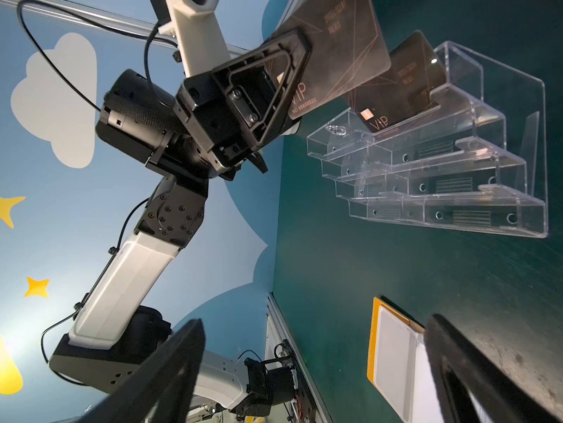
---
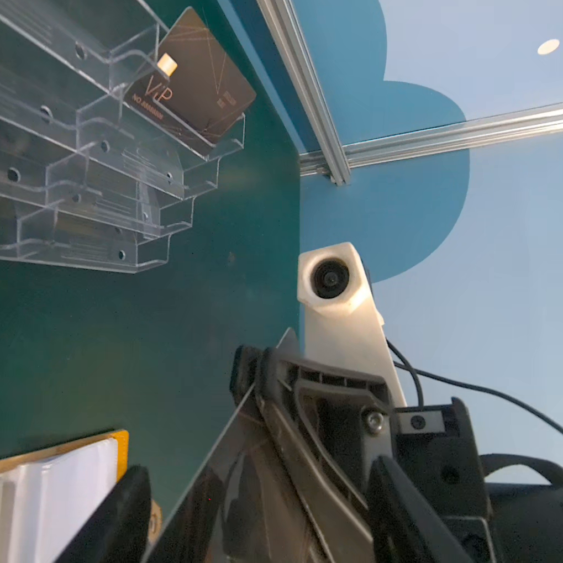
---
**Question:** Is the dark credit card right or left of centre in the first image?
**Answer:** right

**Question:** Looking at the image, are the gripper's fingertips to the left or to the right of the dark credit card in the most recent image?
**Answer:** right

